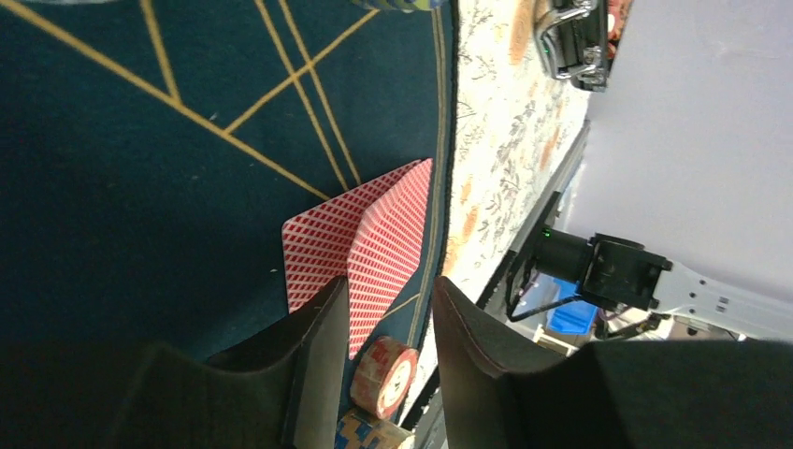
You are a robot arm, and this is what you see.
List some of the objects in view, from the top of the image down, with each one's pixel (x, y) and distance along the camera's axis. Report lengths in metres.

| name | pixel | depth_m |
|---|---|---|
| red checkered folded cloth | [371, 233] | 0.165 |
| tape roll | [384, 373] | 0.201 |

